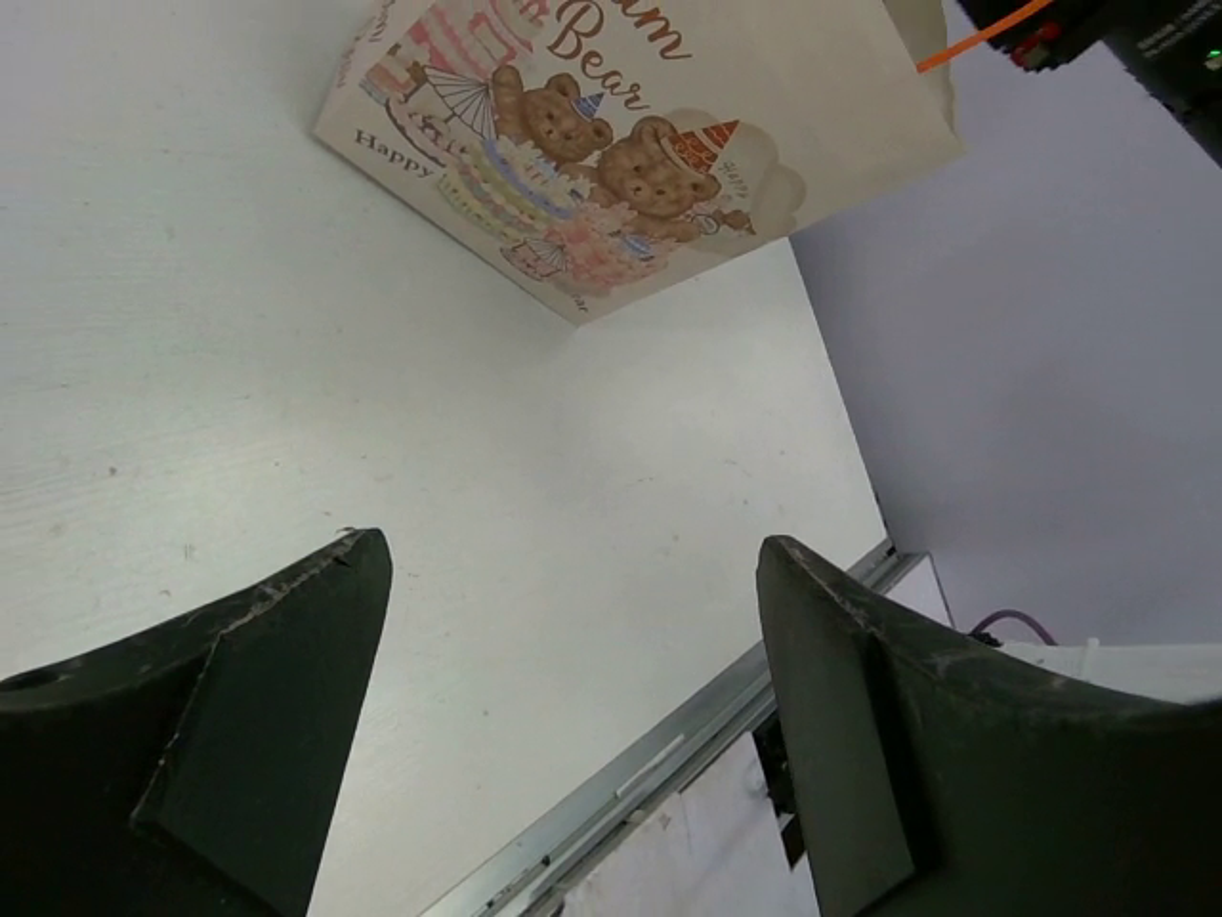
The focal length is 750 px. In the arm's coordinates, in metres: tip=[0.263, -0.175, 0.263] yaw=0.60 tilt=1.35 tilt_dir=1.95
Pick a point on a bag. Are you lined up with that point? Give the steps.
Bag: at (608, 148)
Where the gripper would land if lowered vertically: (178, 655)
Error right in the picture ≈ 0.110 m
Error up in the picture ≈ 0.247 m
Picture right, in the arm's axes = (cos(yaw), sin(yaw)) = (cos(0.60), sin(0.60)) = (0.825, 0.565)
Picture up, in the arm's axes = (-sin(yaw), cos(yaw)) = (-0.565, 0.825)
Move = error right · picture right + error up · picture up = 0.110 · (0.825, 0.565) + 0.247 · (-0.565, 0.825) = (-0.049, 0.266) m
Target = tip + move = (0.263, -0.175) + (-0.049, 0.266) = (0.214, 0.091) m
Distance to move = √((-0.049)² + 0.266²) = 0.270 m
Lined up (within 0.02 m)? 0.270 ≥ 0.02, so no
